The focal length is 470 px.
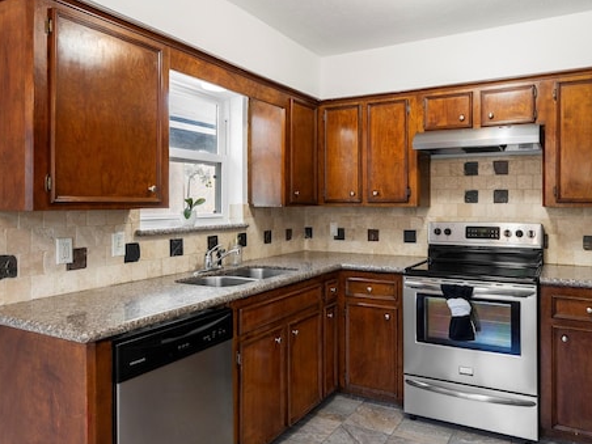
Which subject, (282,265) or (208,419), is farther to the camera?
(282,265)

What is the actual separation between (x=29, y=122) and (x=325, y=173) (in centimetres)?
218

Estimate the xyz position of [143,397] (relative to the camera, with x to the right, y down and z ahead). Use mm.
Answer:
(-555, 643, 1788)

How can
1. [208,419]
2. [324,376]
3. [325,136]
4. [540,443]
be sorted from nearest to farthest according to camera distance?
[208,419] → [540,443] → [324,376] → [325,136]

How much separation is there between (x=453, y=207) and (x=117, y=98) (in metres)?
2.36

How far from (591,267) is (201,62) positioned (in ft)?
8.76

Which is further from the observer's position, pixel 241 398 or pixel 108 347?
pixel 241 398

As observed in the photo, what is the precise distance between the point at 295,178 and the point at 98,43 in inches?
64.7

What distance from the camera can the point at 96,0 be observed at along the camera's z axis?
1994mm

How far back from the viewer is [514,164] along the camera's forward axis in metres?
3.15

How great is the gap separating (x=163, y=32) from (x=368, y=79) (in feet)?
5.74

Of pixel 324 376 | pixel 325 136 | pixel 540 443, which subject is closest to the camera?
pixel 540 443

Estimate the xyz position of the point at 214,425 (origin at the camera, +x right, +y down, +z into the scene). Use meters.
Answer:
(-0.35, 0.89, 2.12)

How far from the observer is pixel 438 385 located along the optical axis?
280 cm

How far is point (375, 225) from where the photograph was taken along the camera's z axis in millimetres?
3729

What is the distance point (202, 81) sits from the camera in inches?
103

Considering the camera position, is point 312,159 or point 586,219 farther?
point 312,159

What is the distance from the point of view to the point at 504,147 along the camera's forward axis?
2966mm

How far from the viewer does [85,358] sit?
162cm

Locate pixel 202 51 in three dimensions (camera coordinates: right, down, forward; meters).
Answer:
(-0.50, -0.92, 2.55)

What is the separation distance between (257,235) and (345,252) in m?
0.78

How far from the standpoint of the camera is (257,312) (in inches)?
93.8

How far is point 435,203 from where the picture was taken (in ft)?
11.3
